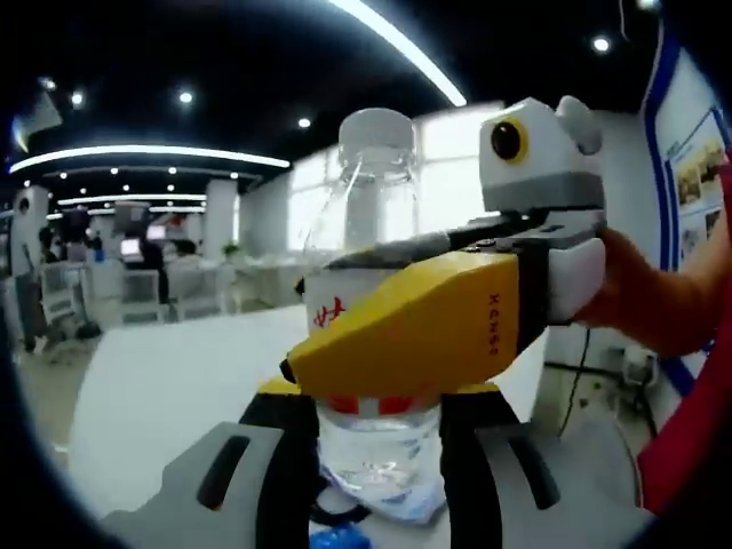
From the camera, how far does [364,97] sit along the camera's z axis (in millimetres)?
2624

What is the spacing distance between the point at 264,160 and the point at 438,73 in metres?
3.446

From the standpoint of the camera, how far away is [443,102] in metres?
2.417

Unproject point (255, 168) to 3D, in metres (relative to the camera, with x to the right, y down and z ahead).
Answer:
(-2.826, -2.357, 4.876)

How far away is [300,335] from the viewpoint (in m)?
0.878

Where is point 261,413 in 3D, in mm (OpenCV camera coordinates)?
(-41, 51, 68)

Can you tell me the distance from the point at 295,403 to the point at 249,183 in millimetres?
6979

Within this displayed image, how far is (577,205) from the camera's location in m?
0.087

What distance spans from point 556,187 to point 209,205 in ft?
20.172

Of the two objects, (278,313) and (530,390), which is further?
(278,313)

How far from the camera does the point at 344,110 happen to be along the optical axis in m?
2.946

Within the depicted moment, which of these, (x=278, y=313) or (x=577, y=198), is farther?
(x=278, y=313)

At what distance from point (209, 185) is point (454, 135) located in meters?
5.245

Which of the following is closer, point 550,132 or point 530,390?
point 550,132

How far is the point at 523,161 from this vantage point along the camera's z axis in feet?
0.347

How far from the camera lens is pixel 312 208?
4090mm

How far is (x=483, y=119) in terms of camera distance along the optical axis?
2.138 metres
